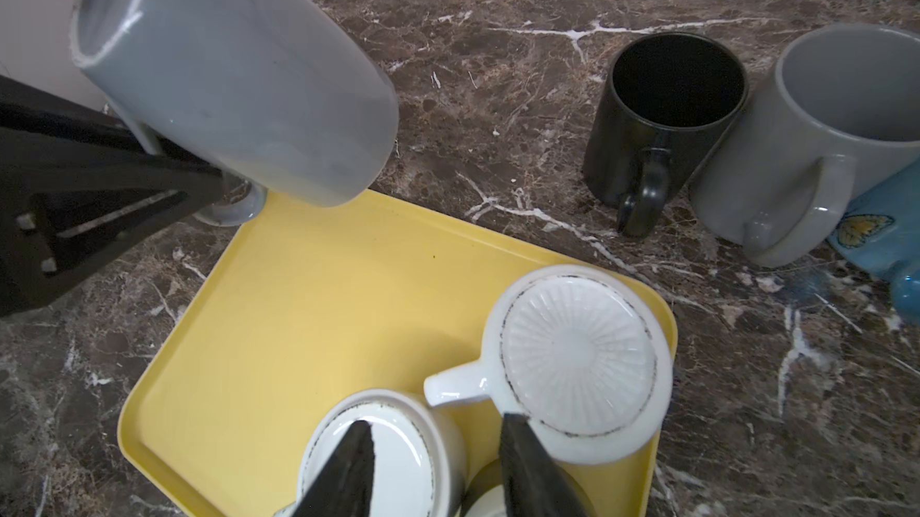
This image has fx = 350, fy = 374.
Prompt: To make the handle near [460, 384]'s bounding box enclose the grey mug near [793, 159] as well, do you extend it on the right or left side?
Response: right

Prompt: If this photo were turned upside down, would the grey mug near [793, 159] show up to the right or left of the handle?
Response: left

